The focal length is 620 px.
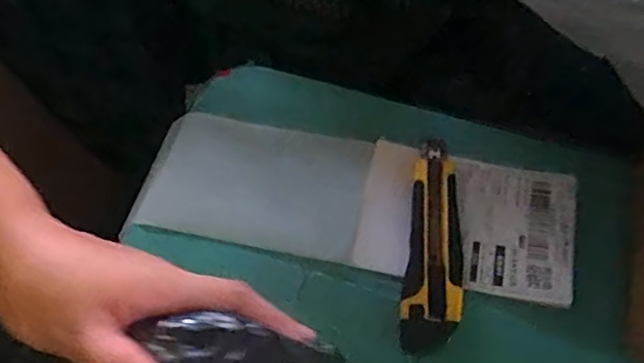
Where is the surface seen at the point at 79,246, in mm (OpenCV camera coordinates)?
(-117, 31, 299)

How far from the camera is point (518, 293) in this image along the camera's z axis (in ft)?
1.403

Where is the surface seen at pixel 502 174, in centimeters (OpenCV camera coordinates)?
(13.9, -0.5, 47.5)

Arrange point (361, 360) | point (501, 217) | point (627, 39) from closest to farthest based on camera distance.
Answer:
point (627, 39), point (361, 360), point (501, 217)

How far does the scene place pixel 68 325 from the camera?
0.273 m

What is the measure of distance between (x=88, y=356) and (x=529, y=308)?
0.941 feet

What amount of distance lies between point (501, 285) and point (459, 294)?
0.124 ft

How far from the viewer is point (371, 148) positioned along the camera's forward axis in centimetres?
46.8

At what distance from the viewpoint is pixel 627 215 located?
45.2cm

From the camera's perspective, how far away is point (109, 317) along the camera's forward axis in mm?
279

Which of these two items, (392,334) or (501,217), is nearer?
(392,334)

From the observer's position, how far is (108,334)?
27.5 centimetres

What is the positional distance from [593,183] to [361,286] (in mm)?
191

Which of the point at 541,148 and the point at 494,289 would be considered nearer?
the point at 494,289

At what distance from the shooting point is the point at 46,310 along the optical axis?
0.277 meters

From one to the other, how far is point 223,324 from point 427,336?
0.168 metres

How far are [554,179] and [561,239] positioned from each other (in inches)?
1.90

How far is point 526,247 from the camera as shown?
0.442 meters

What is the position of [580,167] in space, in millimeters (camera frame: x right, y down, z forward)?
(195, -10, 466)

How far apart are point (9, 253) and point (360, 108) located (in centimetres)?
28.9

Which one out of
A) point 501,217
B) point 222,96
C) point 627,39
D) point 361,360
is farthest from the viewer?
point 222,96

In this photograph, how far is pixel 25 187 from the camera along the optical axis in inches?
12.24

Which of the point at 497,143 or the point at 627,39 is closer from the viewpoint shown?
the point at 627,39
